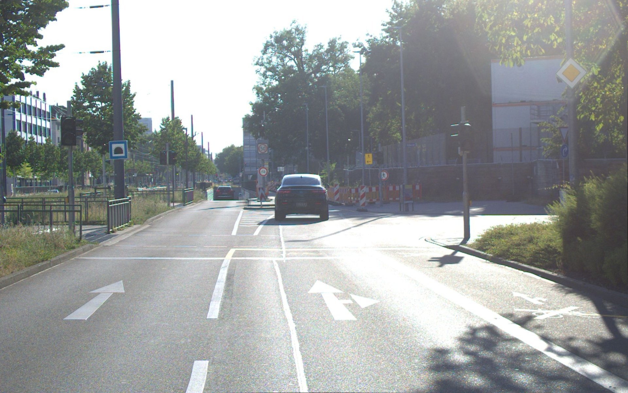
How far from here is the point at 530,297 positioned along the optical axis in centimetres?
1505

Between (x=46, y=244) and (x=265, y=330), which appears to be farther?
(x=46, y=244)

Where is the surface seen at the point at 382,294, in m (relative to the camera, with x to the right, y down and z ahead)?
(0.97, 1.39, 15.31)

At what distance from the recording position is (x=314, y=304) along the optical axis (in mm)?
14152

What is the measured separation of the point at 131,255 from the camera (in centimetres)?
2266

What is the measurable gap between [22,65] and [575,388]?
14196 mm

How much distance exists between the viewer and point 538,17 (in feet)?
75.6

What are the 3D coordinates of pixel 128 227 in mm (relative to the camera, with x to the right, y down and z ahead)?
(-5596, 1065, 34088)

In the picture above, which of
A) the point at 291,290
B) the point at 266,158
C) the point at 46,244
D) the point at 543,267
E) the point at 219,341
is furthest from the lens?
the point at 266,158

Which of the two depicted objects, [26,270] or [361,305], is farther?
[26,270]

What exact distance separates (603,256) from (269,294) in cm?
493

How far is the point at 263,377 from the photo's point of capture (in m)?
8.74

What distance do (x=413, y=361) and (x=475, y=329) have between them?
2.33 m

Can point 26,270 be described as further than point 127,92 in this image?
No

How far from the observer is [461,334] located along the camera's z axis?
11598mm

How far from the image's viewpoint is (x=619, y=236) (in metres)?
16.1

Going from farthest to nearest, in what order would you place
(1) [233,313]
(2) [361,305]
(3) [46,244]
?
(3) [46,244]
(2) [361,305]
(1) [233,313]

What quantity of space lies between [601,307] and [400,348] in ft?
14.6

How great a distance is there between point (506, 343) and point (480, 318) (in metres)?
1.88

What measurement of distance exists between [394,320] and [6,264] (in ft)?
22.6

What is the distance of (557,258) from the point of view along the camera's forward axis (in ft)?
62.8

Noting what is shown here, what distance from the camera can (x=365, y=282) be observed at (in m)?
17.1

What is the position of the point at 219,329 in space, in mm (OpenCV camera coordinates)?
(-960, 1411, 11610)
